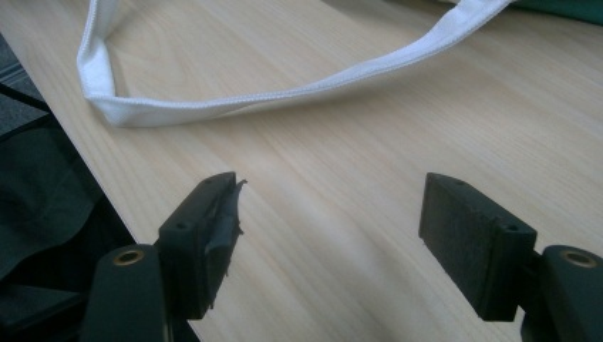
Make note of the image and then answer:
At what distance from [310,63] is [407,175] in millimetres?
86

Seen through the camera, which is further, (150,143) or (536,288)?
(150,143)

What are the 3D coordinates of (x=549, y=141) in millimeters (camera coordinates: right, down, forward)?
(124, -14, 153)

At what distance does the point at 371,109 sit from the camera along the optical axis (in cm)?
16.4

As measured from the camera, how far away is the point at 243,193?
5.67 inches

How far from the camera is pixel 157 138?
15.9 cm

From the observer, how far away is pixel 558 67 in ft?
0.57

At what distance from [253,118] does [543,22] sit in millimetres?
192

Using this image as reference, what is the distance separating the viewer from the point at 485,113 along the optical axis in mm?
162

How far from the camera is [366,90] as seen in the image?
170 millimetres

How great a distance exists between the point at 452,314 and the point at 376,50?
14.3cm

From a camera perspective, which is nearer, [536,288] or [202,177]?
[536,288]

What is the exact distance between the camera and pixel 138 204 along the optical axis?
0.467 feet

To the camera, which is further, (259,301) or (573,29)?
(573,29)

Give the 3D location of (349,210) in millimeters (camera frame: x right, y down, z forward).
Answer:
(22, 18, 139)

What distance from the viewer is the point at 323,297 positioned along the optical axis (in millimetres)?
122

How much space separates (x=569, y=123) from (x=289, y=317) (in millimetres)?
168

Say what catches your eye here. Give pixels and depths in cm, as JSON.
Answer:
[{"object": "strap", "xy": [214, 107], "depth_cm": 16.1}]
